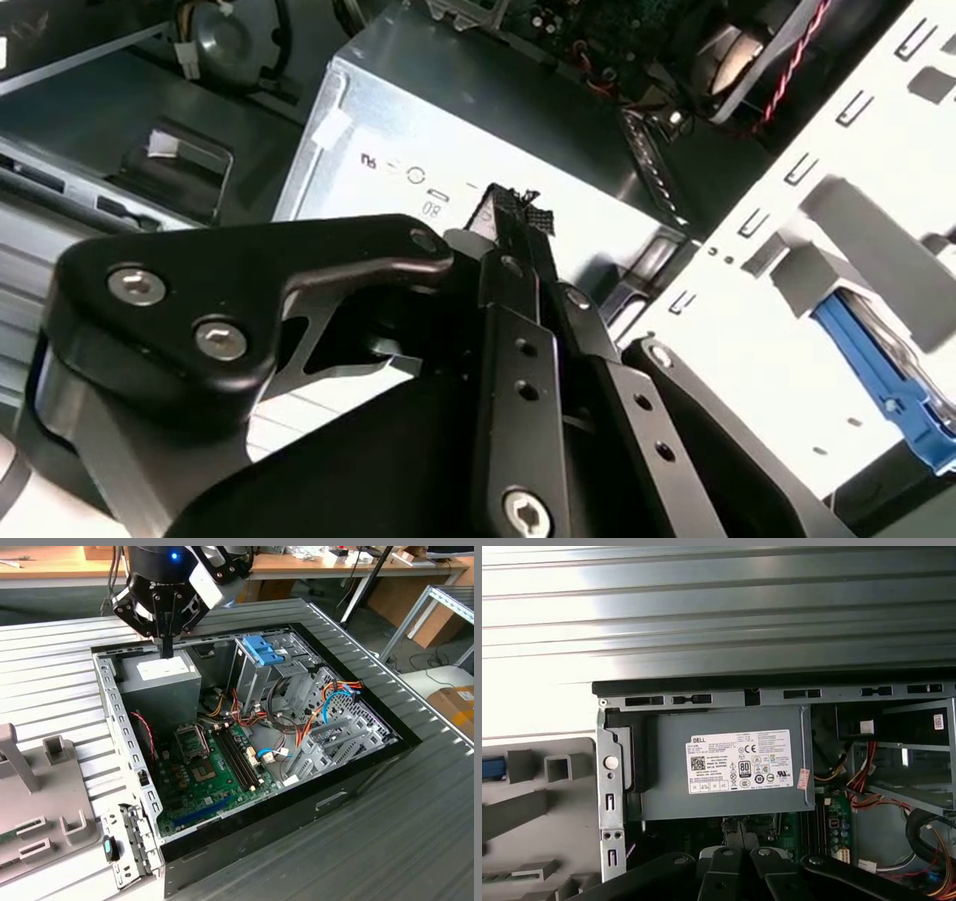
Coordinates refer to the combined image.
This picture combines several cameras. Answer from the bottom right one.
- point (902,636) range from camera (centimetres): 38
- dist the grey fixture seen at (526,806) to point (902,636) (centimetres): 50
- camera-to-point (764,762) distance (centimetres): 22
- point-to-point distance point (795,678)–point (876,809) (centimetres): 25
- measured depth of the grey fixture seen at (526,806) (centimetres): 32
